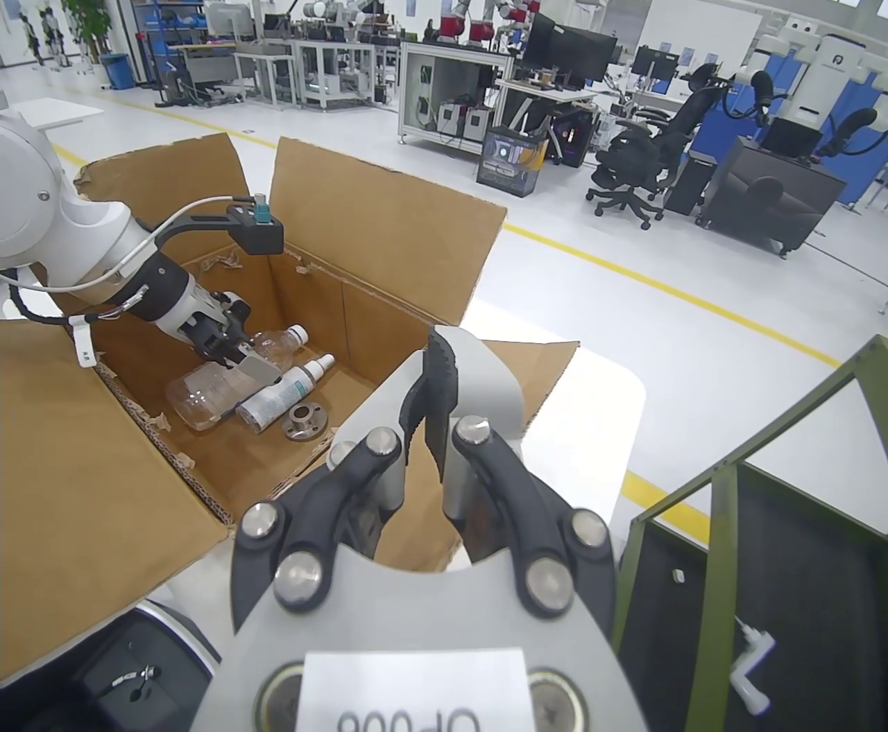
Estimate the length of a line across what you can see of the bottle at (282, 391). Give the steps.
True span ≈ 13.5 cm
Edge pixels: (245, 421), (330, 354)
Span in pixels = sqrt((330 - 245)^2 + (421 - 354)^2) = 108 px
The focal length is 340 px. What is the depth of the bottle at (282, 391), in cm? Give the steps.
Depth = focal length * true span / span in pixels = 340 * 13.5 / 108 = 42.5 cm
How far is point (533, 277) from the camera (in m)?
1.894
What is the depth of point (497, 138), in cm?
264.2
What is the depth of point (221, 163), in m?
0.342
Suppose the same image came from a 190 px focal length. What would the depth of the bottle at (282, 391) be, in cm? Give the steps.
Depth = focal length * true span / span in pixels = 190 * 13.5 / 108 = 23.8 cm
